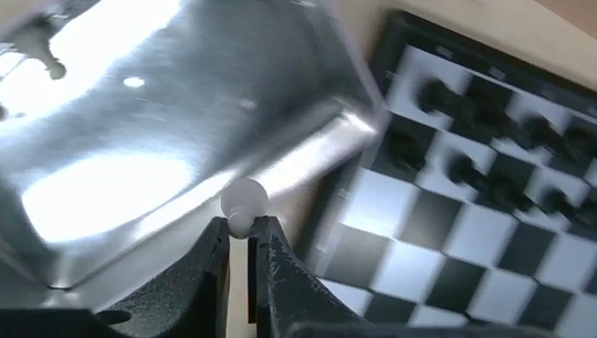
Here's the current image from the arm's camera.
In camera coordinates, pixel (498, 1) has a depth of 245 millimetres.
When pixel (215, 253) and pixel (41, 242) are compared by distance to the camera, the closer is pixel (215, 253).
Seen from the camera, pixel (325, 173) lies at a depth of 245 millimetres.
Seen from the camera, pixel (9, 201) lies at a depth of 227 millimetres.
The camera's distance to pixel (347, 14) comes out to 232 millimetres.
The segment joining pixel (325, 173) and pixel (215, 253) has a length of 143 millimetres.
Measured from the camera, pixel (75, 229) is 238 millimetres away.
